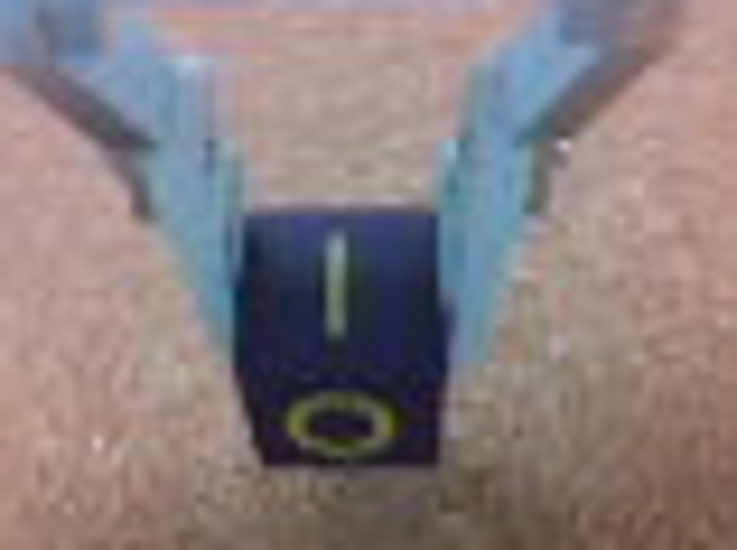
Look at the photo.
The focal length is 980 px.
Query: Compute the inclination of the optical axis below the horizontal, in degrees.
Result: 50°
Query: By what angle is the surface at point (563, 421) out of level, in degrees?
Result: 0°
